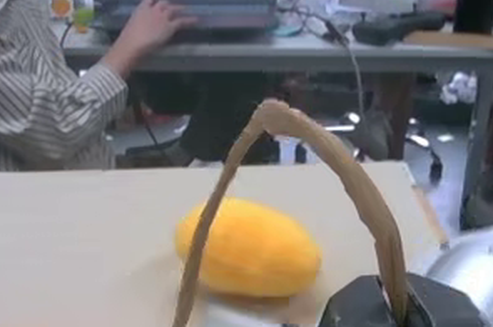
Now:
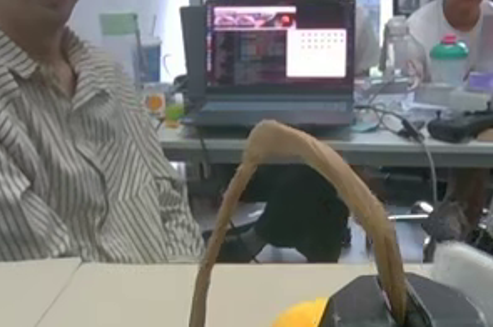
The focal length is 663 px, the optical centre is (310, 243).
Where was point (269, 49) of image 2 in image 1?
out of view
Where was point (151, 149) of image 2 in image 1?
[52, 56]
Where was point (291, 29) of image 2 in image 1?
out of view
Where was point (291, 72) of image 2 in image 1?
out of view
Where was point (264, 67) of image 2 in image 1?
out of view
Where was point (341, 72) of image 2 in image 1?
out of view
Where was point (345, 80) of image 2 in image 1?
out of view
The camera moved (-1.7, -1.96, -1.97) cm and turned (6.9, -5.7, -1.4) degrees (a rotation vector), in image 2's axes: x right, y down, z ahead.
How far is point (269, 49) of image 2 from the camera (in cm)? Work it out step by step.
Match in image 1: out of view, so can't triangulate
Estimated depth ≈ 136.8 cm
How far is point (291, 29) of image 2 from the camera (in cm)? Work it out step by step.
Match in image 1: out of view, so can't triangulate
Estimated depth ≈ 135.2 cm
